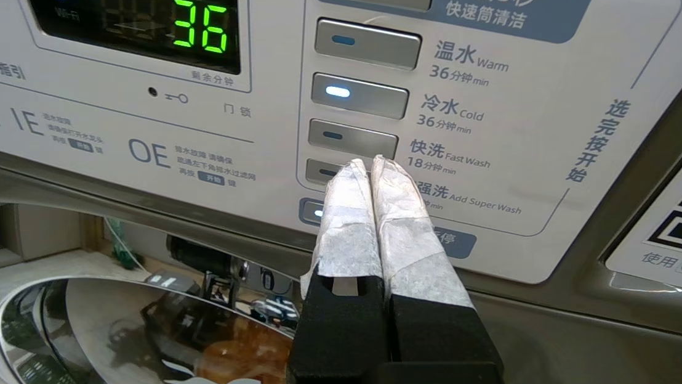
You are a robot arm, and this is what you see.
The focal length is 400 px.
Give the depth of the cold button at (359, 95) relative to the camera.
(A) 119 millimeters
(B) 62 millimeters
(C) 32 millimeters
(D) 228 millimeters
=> A
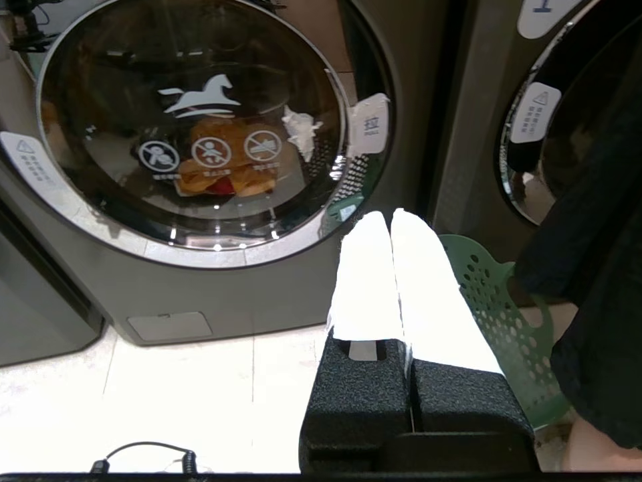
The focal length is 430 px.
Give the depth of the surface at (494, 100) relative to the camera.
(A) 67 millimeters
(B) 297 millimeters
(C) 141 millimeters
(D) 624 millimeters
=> D
